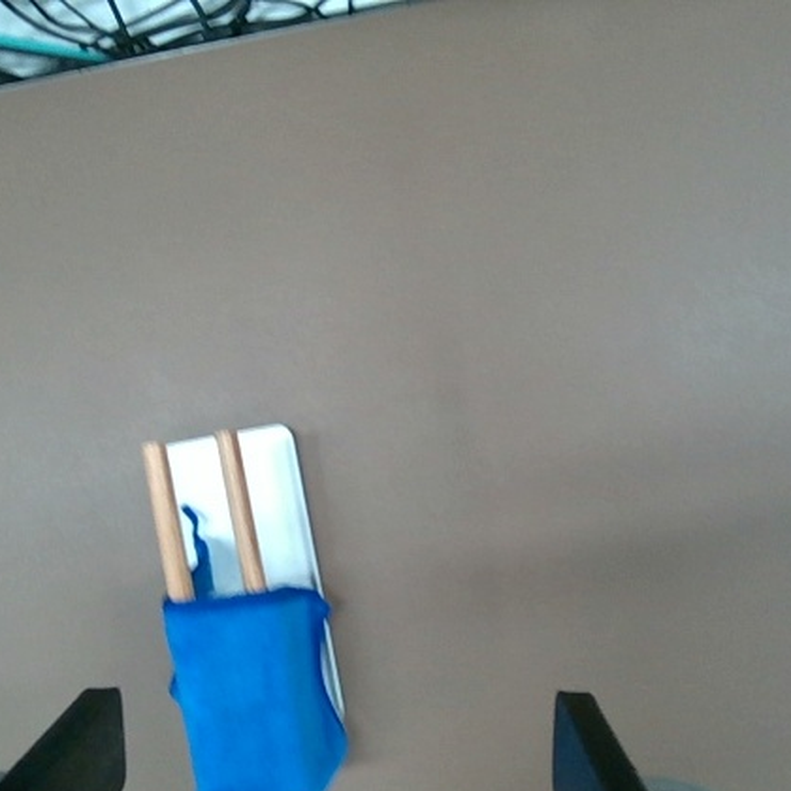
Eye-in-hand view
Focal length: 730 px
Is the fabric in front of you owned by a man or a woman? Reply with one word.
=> Unknown
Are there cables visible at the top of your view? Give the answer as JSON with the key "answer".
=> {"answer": "yes"}
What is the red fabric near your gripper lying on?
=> The fabric is blue, not red; it's on a white, flat object.
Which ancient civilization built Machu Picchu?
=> Machu Picchu was built by the Inca.
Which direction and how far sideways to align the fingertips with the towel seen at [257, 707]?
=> left by 7.4 cm
